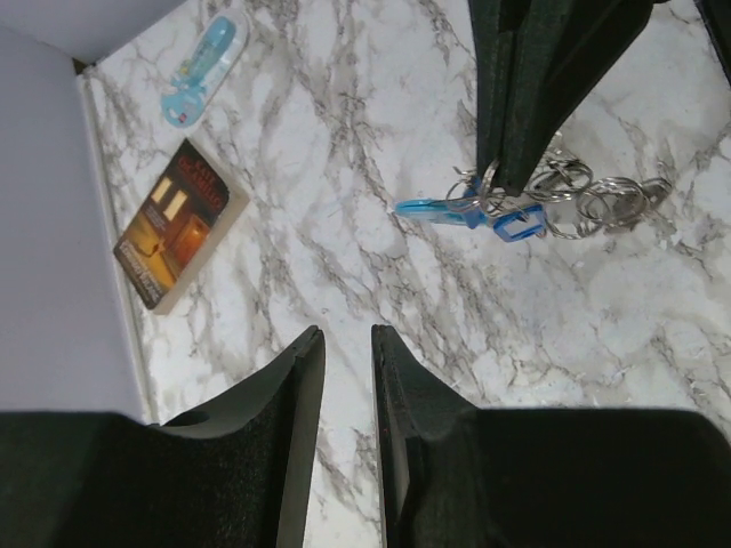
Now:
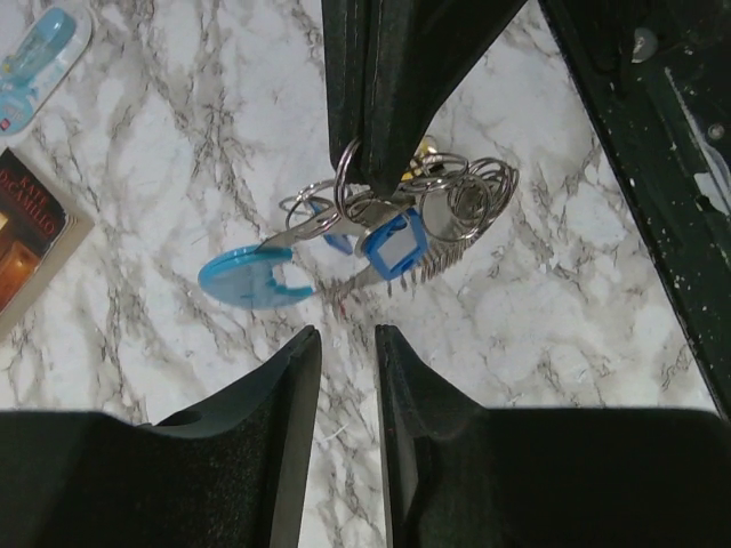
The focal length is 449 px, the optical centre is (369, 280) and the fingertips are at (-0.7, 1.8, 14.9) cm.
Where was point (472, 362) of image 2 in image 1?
[582, 332]
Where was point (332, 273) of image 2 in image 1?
[452, 245]
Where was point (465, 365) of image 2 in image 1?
[575, 335]
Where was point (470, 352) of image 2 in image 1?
[581, 322]
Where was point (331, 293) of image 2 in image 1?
[450, 263]
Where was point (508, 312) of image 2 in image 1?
[623, 286]
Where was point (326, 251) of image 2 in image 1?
[446, 225]
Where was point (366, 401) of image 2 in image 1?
[477, 361]
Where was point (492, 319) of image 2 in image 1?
[606, 292]
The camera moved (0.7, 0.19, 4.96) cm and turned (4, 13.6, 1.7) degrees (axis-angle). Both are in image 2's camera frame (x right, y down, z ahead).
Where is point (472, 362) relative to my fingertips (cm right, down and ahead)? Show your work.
Same point in image 1: (582, 332)
Lens distortion: small
With the camera's turn undone = (582, 332) rotated by (-4, -13.6, -1.7) degrees = (466, 354)
Parallax in y = 354 − 362 = -8 px, too small to triangulate
Depth by eye ≈ 38.4 cm
Right of the camera = (x − centre x) × depth / focal length = (472 − 369) × 38.4 / 449 = 8.8 cm
Down from the camera = (y − centre y) × depth / focal length = (362 − 280) × 38.4 / 449 = 7.0 cm
Offset = (right, down, depth) − fingertips = (8.8, 7.0, 38.4) − (-0.7, 1.8, 14.9) = (9.5, 5.2, 23.5) cm
Would closing now pinch that exact spot? no
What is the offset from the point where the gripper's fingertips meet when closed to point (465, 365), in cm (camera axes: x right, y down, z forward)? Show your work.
Same point in image 1: (575, 335)
Lens distortion: small
With the camera's turn undone = (575, 335) rotated by (-4, -13.6, -1.7) degrees = (460, 358)
Parallax in y = 358 − 365 = -7 px, too small to triangulate
Depth by eye ≈ 38.5 cm
Right of the camera = (x − centre x) × depth / focal length = (465 − 369) × 38.5 / 449 = 8.2 cm
Down from the camera = (y − centre y) × depth / focal length = (365 − 280) × 38.5 / 449 = 7.3 cm
Offset = (right, down, depth) − fingertips = (8.2, 7.3, 38.5) − (-0.7, 1.8, 14.9) = (8.9, 5.5, 23.6) cm
Would closing now pinch that exact spot? no
